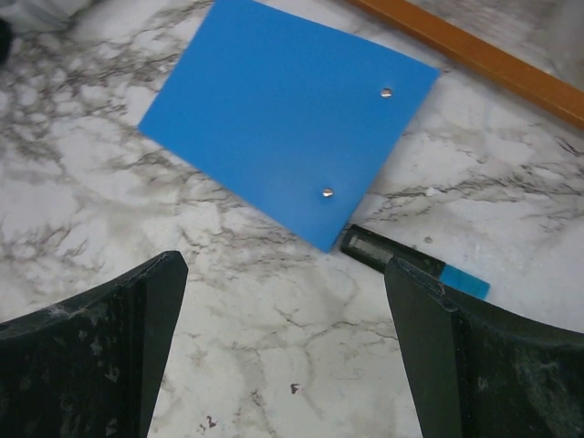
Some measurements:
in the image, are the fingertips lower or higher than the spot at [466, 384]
Higher
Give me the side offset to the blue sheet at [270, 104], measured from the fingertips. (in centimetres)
Left 1.4 centimetres
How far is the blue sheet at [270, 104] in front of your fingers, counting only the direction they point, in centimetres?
19.1 centimetres
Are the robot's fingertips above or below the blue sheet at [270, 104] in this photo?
Below
